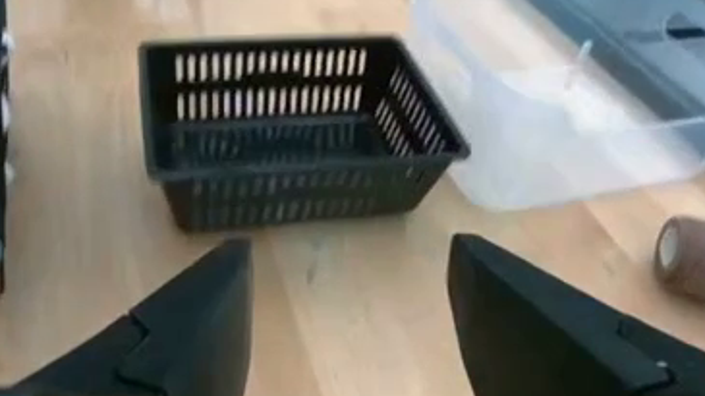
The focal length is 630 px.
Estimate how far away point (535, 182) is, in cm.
34.0
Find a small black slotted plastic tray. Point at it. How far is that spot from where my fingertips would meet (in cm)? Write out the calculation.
Where the fingertips would meet: at (350, 257), depth ≈ 10.9 cm
Small black slotted plastic tray: at (300, 130), depth ≈ 37.6 cm
Ahead = object depth - fingertip depth = 37.6 - 10.9 = 26.7 cm
Right of the fingertips ≈ -0.4 cm
Down from the fingertips ≈ -3.1 cm
Distance = √(ahead² + right² + down²) = √(26.7² + (-0.4)² + (-3.1)²) = 26.9 cm
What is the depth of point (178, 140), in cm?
35.7
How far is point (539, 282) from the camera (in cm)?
8.4
